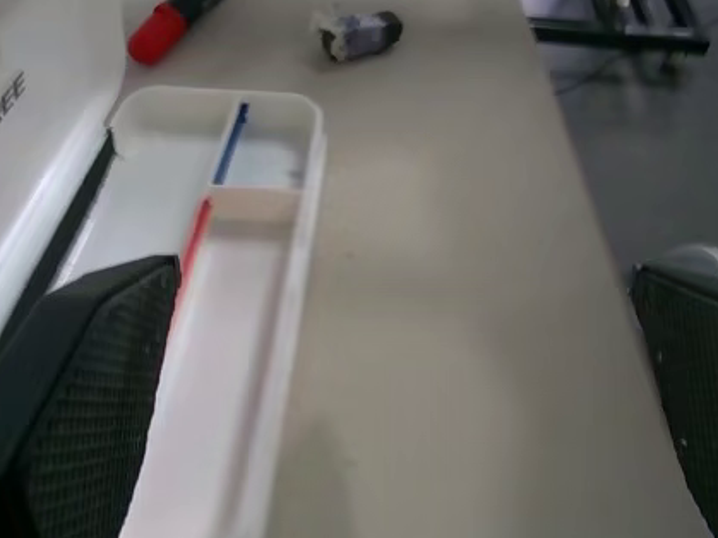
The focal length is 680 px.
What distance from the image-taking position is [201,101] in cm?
27.7

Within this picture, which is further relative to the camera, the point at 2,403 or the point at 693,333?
the point at 693,333

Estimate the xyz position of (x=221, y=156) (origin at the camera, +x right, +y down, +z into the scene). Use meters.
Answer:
(-0.052, -0.043, 0.255)

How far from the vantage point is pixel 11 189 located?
20.0 cm

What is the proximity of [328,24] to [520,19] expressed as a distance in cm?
10.7

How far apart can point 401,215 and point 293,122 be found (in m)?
0.06

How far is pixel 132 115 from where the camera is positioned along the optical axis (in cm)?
27.3

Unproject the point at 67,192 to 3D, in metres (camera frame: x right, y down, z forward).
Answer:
(-0.100, -0.026, 0.229)

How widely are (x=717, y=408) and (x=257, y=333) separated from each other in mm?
154

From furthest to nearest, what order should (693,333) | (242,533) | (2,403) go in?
(242,533), (693,333), (2,403)

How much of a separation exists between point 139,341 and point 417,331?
14.0 centimetres

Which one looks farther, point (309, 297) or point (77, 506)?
point (309, 297)

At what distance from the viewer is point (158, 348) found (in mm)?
94

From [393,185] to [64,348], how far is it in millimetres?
205

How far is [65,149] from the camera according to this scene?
231 millimetres

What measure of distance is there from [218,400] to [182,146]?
0.389 ft

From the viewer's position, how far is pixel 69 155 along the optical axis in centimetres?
23.3

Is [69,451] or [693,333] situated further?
[693,333]

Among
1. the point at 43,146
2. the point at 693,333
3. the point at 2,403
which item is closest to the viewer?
the point at 2,403

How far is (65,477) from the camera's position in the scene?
0.06 meters

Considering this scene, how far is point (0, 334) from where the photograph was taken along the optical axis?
7.62 inches

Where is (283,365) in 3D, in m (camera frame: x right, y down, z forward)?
(-0.022, 0.029, 0.202)

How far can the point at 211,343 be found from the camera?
8.30 inches
